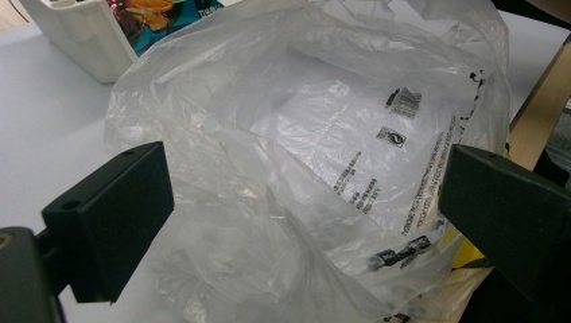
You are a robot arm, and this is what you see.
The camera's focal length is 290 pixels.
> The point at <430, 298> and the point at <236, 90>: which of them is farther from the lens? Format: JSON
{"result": "point at <236, 90>"}
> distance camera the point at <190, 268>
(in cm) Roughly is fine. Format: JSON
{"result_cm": 16}
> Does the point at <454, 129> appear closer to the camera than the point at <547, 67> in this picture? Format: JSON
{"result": true}
